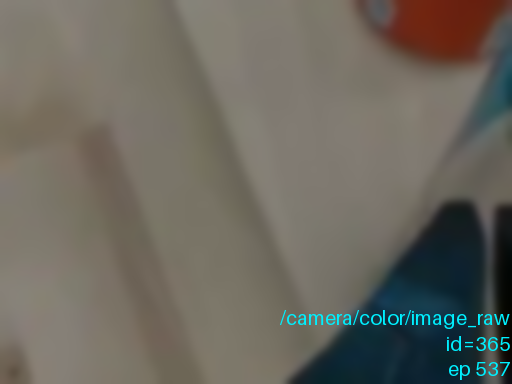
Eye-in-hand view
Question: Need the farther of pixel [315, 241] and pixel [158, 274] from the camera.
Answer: pixel [158, 274]

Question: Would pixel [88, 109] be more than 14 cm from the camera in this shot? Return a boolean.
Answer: true

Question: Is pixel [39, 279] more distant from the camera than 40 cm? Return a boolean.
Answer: false

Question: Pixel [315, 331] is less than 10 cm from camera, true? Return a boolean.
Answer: false

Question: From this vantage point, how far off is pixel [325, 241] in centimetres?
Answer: 23.2 cm

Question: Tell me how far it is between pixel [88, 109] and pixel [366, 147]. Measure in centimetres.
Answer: 10.2 cm

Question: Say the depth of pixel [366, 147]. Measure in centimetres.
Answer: 24.2 cm

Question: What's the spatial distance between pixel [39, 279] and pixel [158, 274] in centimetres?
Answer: 3.4 cm

